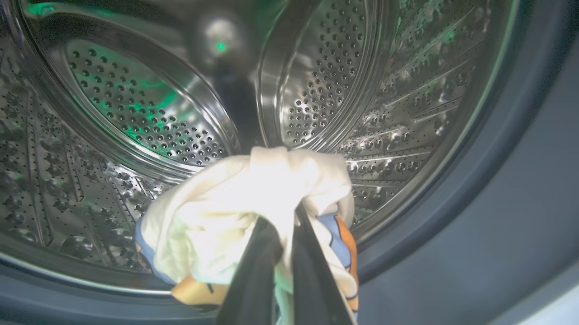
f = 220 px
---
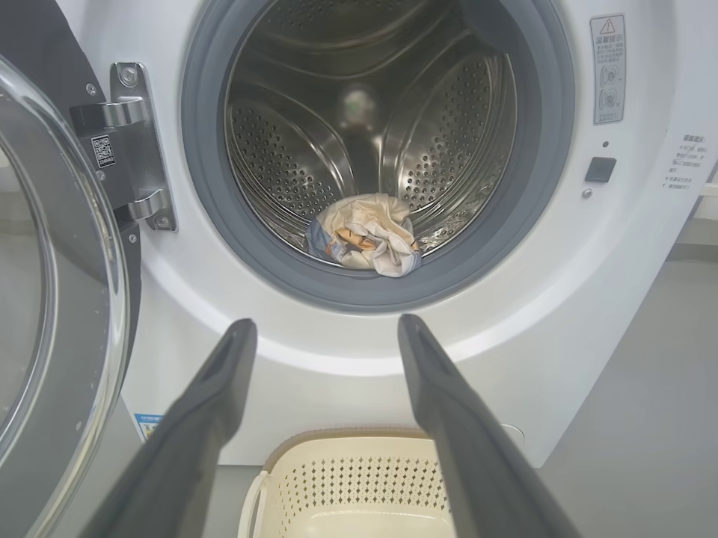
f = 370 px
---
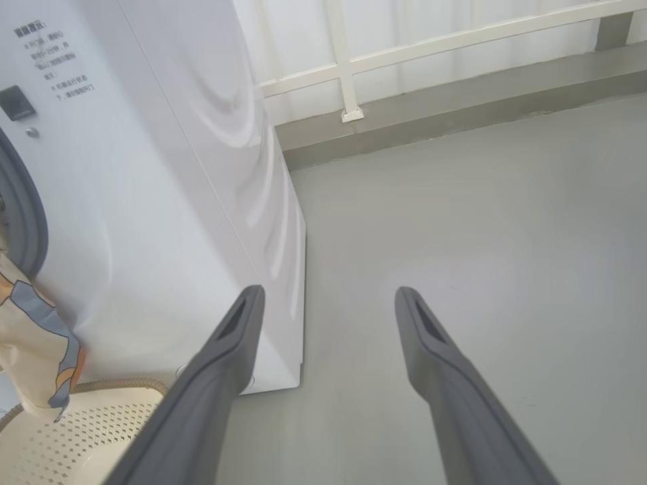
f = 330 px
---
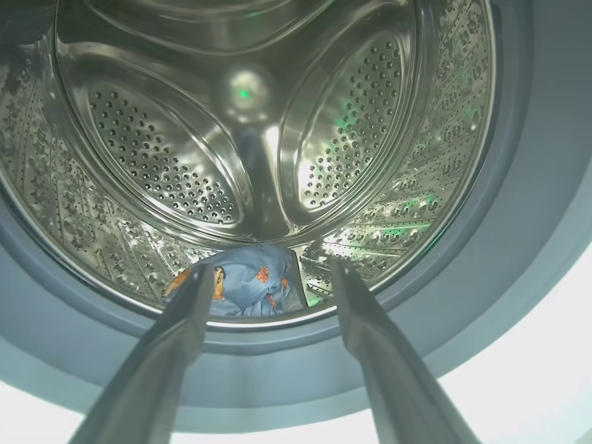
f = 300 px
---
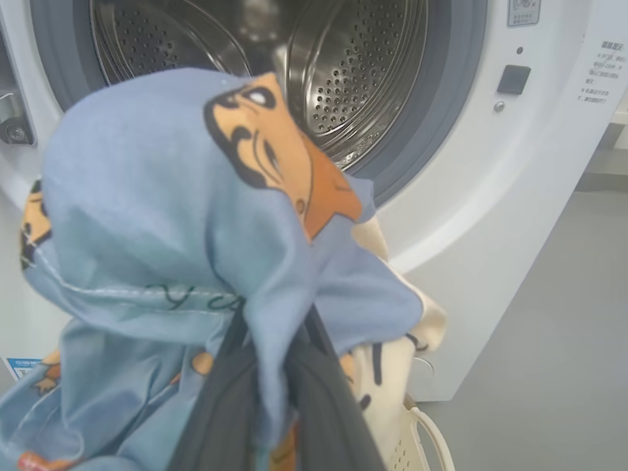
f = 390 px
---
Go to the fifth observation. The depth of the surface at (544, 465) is 53.5 cm.
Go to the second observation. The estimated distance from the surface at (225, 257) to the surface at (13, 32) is 23.9 cm.
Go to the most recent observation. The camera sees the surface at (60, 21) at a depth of 27.5 cm.
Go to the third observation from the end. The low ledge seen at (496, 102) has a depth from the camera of 98.4 cm.
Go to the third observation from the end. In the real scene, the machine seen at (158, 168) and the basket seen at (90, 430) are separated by 48.3 cm, point to point.
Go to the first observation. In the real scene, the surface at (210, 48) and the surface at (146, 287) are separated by 31.2 cm, point to point.
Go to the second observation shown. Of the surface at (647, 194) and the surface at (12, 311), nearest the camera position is the surface at (12, 311).
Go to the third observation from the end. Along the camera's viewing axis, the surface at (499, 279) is 57.2 cm out.
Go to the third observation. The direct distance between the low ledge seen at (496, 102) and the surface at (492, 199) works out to 40.6 cm.
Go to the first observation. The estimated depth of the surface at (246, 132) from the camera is 40.5 cm.
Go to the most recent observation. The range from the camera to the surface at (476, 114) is 35.0 cm.
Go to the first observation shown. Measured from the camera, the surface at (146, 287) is 16.6 cm away.
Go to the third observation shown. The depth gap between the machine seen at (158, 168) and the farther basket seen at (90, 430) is 22.9 cm.
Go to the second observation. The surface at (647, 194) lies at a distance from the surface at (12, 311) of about 52.3 cm.
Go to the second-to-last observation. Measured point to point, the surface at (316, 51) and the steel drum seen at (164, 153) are 26.4 cm apart.
